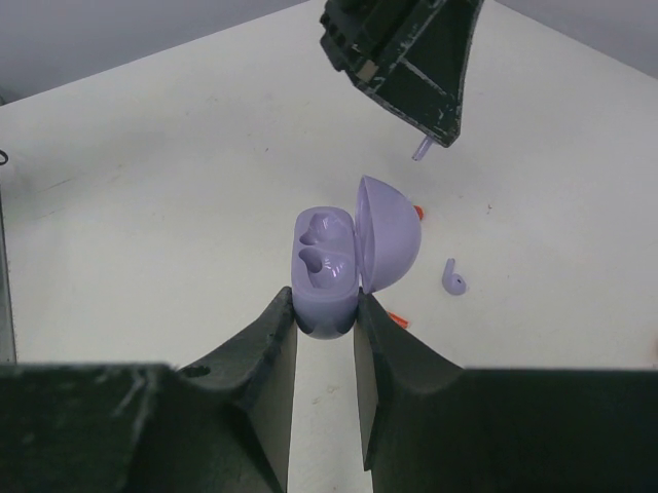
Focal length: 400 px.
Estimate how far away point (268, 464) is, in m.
0.075
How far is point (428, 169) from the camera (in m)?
0.399
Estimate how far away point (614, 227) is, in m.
0.343
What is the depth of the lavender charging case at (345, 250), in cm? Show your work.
True size ≈ 4.6 cm
Edge pixels: (293, 303), (401, 195)
Size in the image = √((401 - 293)² + (303 - 195)²) = 153 px
Distance from the camera = focal length × true size / size in the image = 400 × 4.6 / 153 = 12.0 cm
